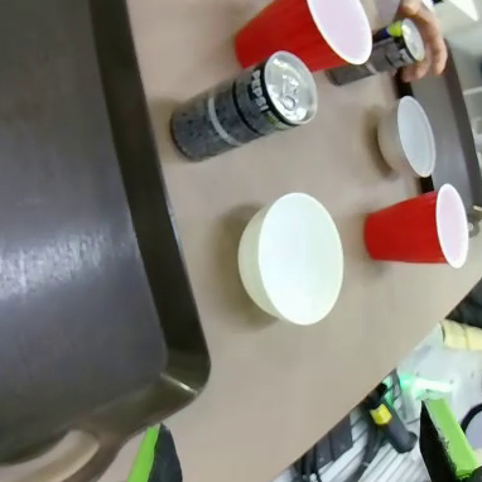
I need the width of the dark can at (271, 97).
[A] 45 mm [B] 67 mm [C] 146 mm [D] 99 mm
[A] 45 mm

What's the camera depth reading for the cream-white bowl at (292, 249)?
[A] 392 mm [B] 808 mm [C] 1668 mm
[A] 392 mm

Depth to the dark can at (271, 97), please.
[A] 280 mm [B] 489 mm
[A] 280 mm

How far away does the cup at (317, 22) sit from the point where this was shot?
[A] 784 mm [B] 518 mm [C] 342 mm [D] 1186 mm
[C] 342 mm

